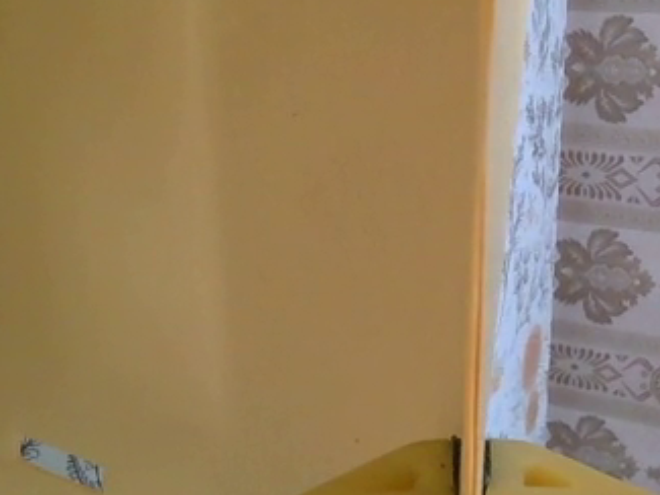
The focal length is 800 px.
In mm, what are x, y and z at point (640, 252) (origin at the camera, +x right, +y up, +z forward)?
(207, -4, 507)

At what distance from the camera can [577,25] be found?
1.592 ft

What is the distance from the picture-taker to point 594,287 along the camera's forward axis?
0.532 metres

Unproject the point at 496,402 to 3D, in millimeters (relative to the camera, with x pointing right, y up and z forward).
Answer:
(91, -85, 432)

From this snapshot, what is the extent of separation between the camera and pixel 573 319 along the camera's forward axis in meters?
0.546

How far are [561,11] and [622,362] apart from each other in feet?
0.817

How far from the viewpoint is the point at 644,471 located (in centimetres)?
55.2

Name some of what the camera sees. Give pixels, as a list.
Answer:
- paper box (206, 98)

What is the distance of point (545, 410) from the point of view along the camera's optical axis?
1.757 feet

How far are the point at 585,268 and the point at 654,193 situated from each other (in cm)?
7.2

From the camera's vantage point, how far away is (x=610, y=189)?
1.659 ft

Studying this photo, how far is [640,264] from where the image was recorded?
0.510m

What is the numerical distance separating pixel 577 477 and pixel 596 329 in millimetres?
491

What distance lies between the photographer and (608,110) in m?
0.491
